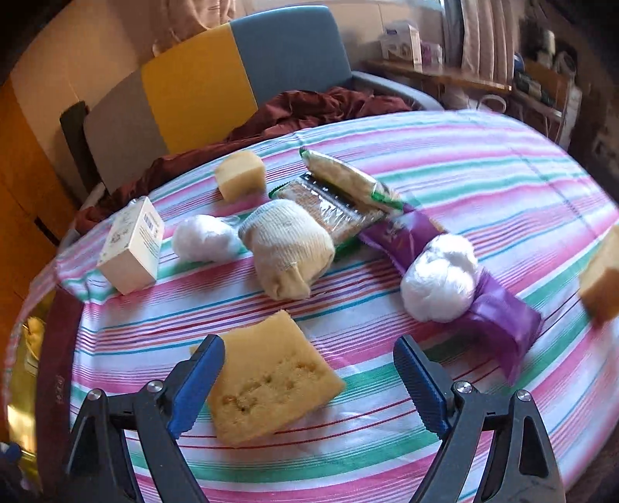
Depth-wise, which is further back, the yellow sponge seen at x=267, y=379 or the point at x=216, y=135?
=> The point at x=216, y=135 is the more distant one.
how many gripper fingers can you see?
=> there are two gripper fingers.
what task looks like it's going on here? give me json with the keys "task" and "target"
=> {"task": "probably picking up an object from the table", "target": "likely the large tan block between the fingers"}
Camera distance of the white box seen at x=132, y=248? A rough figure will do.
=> About 18 cm from the camera.
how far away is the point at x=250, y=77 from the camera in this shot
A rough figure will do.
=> 60 cm, roughly.
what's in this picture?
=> an open gripper is held over a table with a striped cloth, with tan spongy-looking blocks, white bundles, a small white box and some packets on it, and a chair behind.
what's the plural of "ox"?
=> the plural of "ox" is "oxen".
